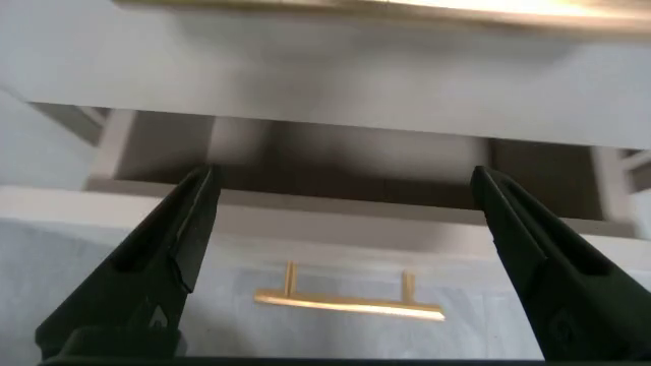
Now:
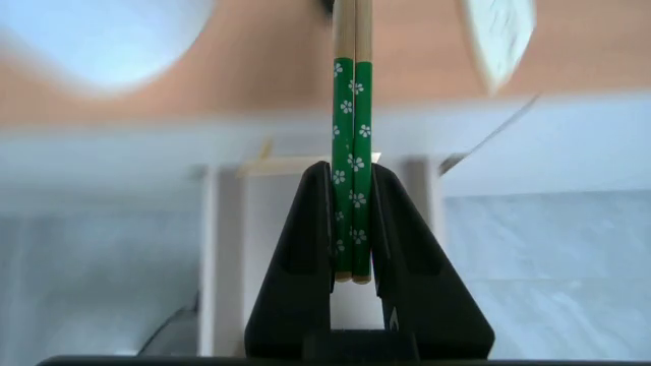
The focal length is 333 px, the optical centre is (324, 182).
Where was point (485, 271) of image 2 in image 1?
out of view
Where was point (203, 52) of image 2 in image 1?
out of view
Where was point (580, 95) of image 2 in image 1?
out of view
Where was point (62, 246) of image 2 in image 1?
out of view
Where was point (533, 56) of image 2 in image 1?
out of view
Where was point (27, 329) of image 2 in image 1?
out of view
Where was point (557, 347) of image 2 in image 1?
out of view
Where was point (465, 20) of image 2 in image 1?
out of view
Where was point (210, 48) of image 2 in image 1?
out of view
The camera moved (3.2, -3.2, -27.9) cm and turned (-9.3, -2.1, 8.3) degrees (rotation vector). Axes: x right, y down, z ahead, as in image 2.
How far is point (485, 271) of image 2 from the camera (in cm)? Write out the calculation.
Match in image 1: out of view, so can't triangulate
Depth ~ 88.4 cm
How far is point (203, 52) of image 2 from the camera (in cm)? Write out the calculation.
Match in image 1: out of view, so can't triangulate
Depth ~ 25.2 cm
